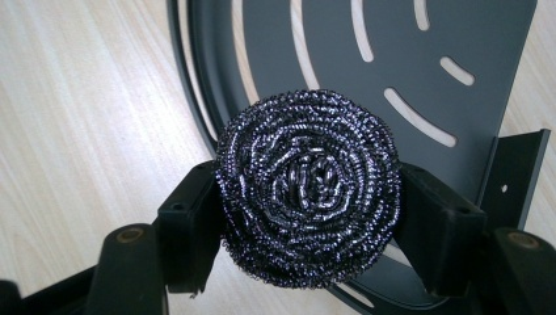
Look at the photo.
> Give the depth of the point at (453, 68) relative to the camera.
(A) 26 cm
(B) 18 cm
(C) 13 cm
B
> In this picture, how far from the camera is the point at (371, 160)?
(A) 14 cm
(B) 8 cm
B
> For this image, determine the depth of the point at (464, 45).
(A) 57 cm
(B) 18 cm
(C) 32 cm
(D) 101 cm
B
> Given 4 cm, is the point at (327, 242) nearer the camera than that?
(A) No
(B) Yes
A
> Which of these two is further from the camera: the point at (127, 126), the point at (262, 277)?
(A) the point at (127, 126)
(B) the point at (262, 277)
A
